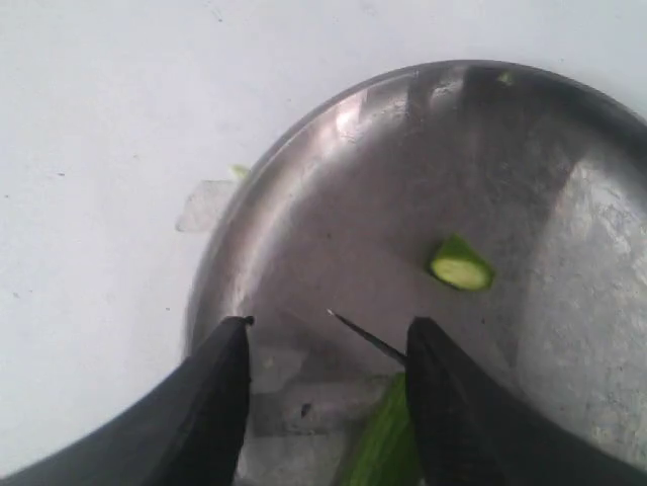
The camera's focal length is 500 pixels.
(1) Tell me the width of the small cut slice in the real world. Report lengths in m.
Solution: Roughly 0.016m.
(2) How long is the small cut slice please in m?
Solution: Estimated 0.024m.
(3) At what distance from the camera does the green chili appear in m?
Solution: 0.167m from the camera.
